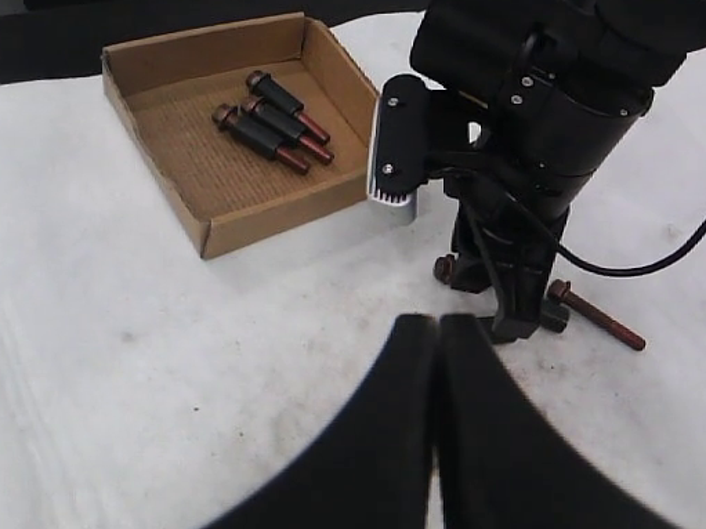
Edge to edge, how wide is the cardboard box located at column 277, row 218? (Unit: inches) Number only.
6.7
